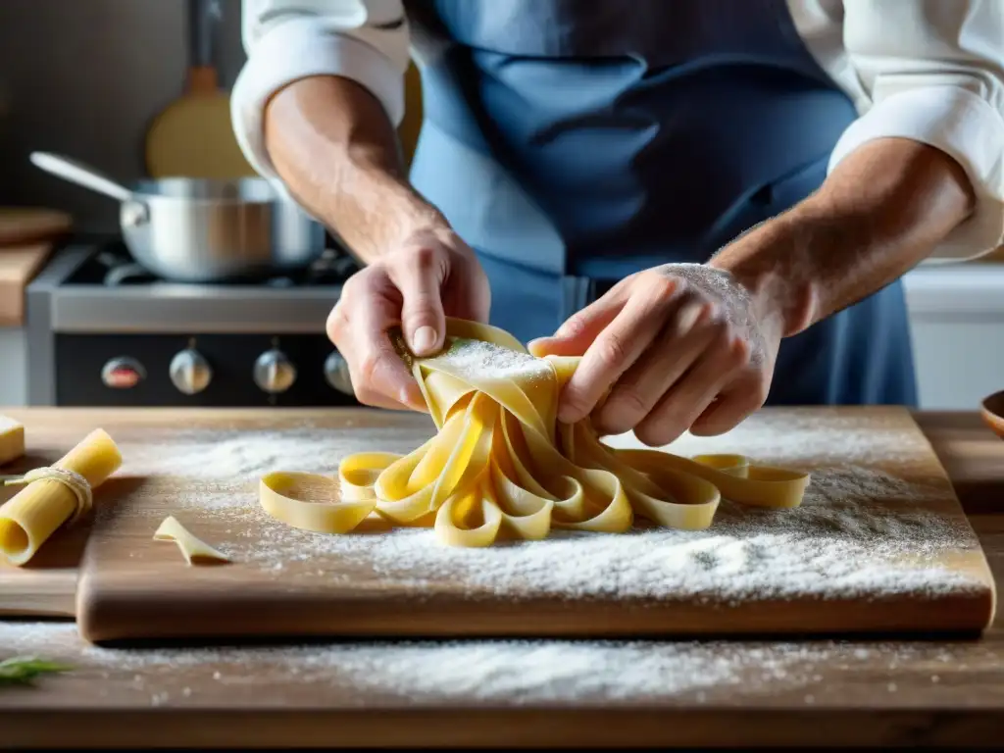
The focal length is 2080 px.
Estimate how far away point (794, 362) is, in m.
1.77
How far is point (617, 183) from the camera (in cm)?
171.0
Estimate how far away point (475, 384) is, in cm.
137.1
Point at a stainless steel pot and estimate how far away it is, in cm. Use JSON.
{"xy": [202, 224], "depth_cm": 208.3}
